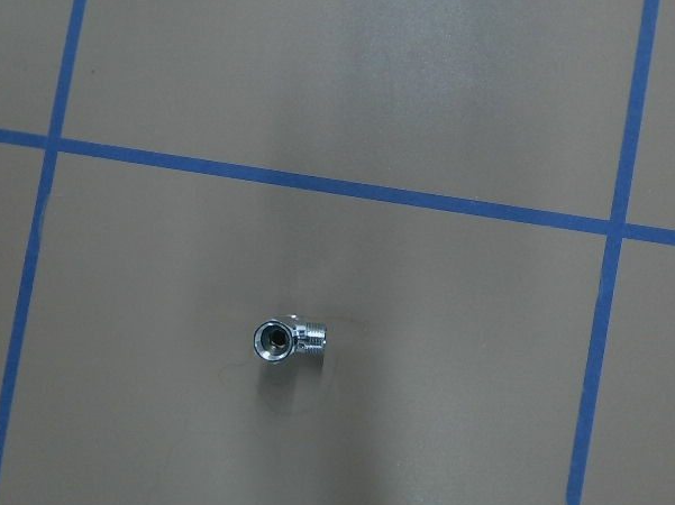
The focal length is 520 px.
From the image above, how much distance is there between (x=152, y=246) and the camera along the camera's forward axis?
374mm

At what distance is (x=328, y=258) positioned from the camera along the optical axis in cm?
36.3

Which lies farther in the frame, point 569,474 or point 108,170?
point 108,170

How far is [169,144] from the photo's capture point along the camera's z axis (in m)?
0.375

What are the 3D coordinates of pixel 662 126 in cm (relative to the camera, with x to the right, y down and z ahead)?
(21.7, -8.5, 34.6)

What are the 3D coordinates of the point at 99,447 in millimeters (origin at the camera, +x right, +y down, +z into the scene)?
(-172, 141, 374)

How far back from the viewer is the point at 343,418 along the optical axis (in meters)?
0.360

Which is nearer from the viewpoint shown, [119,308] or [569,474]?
[569,474]

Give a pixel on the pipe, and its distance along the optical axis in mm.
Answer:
(289,341), 314 mm

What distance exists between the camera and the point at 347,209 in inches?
14.29

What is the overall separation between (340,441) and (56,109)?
1.046 ft

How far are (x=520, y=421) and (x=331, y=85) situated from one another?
26.5 centimetres

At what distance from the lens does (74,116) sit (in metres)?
0.381

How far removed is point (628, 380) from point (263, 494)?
260 mm

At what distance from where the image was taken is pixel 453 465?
35.3 cm

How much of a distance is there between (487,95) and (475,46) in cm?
3.6

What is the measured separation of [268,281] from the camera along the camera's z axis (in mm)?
367
